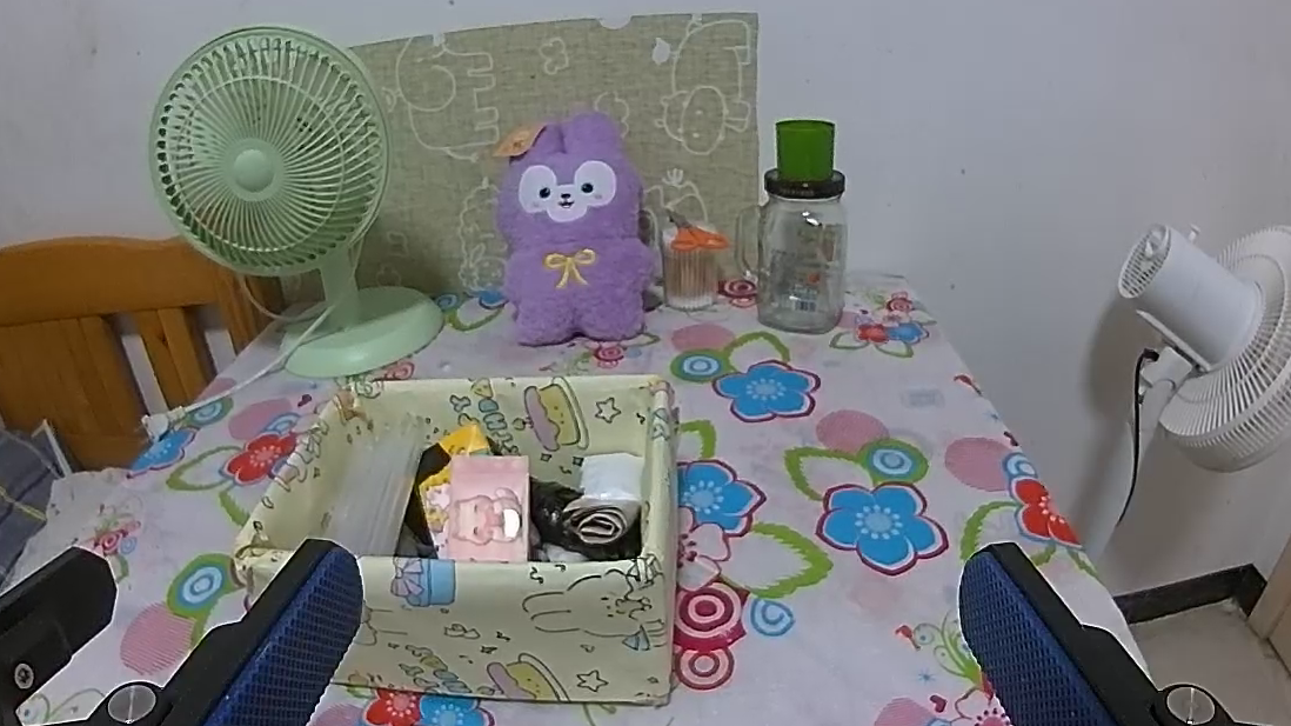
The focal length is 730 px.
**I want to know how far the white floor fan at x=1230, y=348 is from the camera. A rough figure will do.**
Roughly 59 centimetres from the viewpoint.

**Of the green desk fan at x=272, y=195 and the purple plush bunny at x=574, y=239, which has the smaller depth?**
I'd say the green desk fan.

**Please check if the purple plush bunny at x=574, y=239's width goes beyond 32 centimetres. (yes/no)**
no

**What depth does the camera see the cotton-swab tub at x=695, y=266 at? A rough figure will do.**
Looks like 69 centimetres.

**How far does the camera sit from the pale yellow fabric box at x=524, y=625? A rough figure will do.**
Roughly 28 centimetres.

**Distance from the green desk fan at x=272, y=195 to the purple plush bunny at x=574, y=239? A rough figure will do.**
It comes to 26 centimetres.

